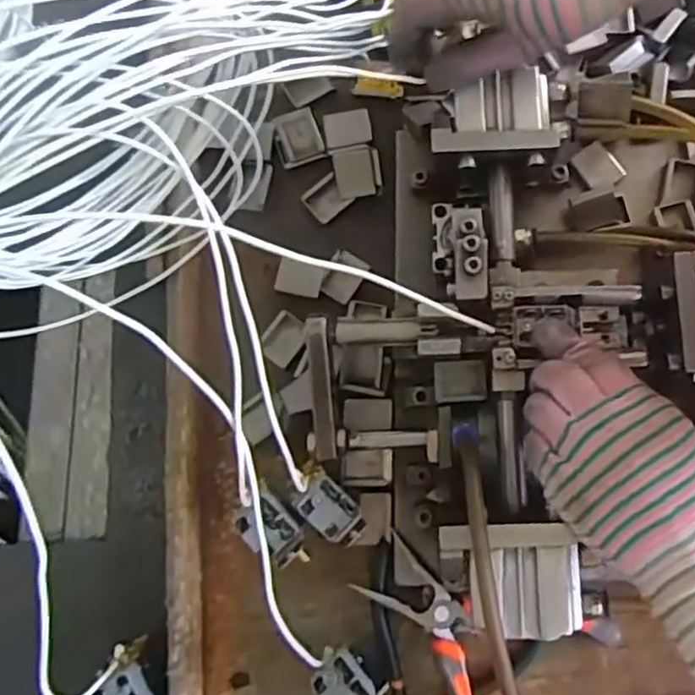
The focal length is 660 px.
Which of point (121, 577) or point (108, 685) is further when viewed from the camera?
point (121, 577)

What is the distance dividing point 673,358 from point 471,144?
17.1 centimetres

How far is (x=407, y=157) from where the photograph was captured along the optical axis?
45.0 cm

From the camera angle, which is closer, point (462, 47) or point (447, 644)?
point (462, 47)

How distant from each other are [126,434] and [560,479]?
0.31 metres

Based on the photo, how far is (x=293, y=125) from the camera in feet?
1.54

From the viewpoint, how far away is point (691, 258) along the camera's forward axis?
0.35m

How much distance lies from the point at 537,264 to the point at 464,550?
18.7 centimetres

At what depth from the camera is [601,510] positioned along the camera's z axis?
30.7 cm

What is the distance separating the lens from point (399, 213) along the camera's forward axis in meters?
0.45

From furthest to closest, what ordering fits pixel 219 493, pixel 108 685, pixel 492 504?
pixel 219 493, pixel 108 685, pixel 492 504

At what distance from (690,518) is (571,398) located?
0.07 meters

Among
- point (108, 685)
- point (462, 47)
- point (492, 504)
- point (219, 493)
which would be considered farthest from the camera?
point (219, 493)

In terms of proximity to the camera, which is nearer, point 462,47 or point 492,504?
point 462,47

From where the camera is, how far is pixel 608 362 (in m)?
0.32

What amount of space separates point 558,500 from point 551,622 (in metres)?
0.07

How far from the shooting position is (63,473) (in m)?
0.52

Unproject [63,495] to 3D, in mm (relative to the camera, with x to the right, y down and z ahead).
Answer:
(-188, 96, 519)

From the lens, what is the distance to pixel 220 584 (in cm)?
46.1

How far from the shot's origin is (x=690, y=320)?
357 millimetres

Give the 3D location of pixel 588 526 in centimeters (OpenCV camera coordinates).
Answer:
(11.6, 8.4, 31.5)

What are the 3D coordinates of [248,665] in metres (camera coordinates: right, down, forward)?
(-0.054, 0.190, 0.457)
